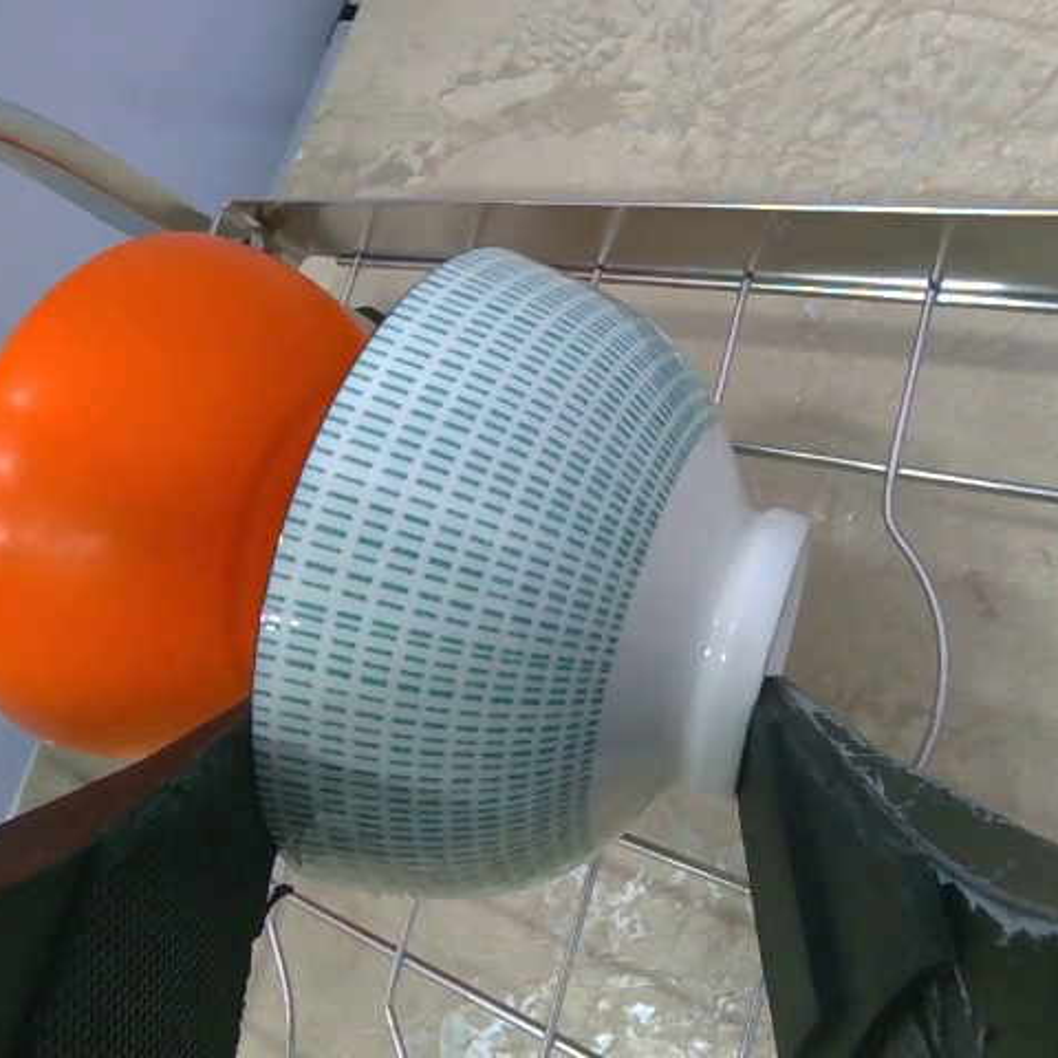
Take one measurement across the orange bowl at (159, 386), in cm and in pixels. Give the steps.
Real size ~ 9.7 cm
Edge pixels: (46, 739), (213, 237)
Size in pixels = sqrt((213 - 46)**2 + (739 - 237)**2) = 529 px
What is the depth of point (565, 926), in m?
0.238
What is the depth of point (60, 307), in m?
0.156
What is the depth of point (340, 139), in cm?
35.5
